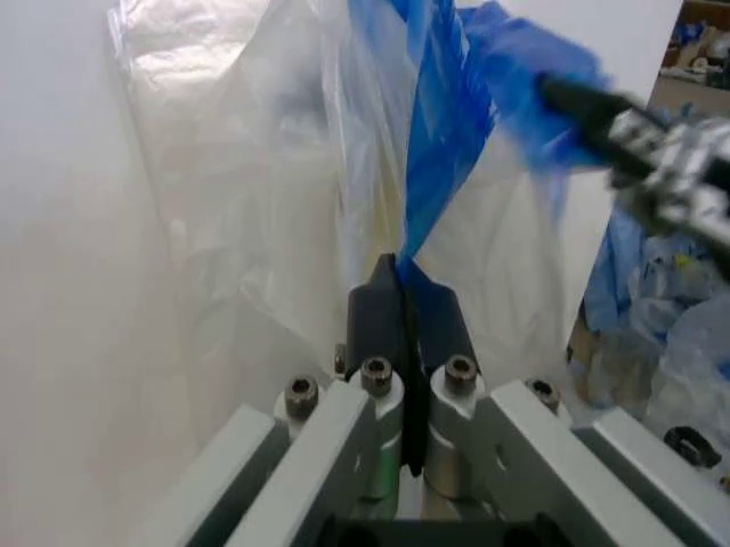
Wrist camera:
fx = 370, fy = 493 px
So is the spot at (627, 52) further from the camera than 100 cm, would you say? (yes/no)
no
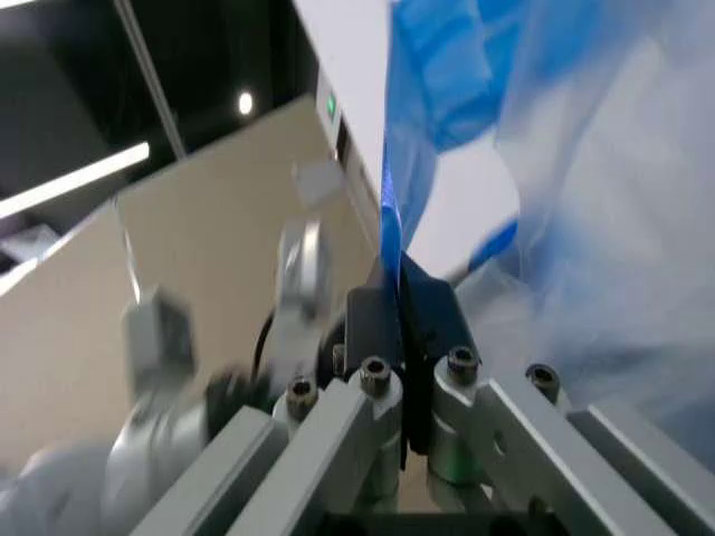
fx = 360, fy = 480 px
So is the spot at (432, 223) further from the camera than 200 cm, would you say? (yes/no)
no
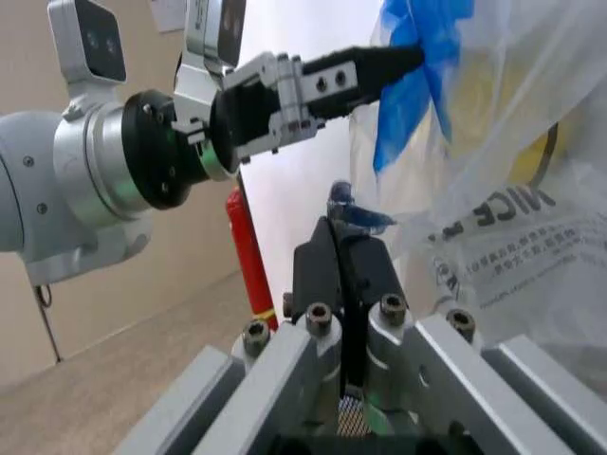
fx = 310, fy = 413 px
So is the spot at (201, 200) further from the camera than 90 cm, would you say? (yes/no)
yes
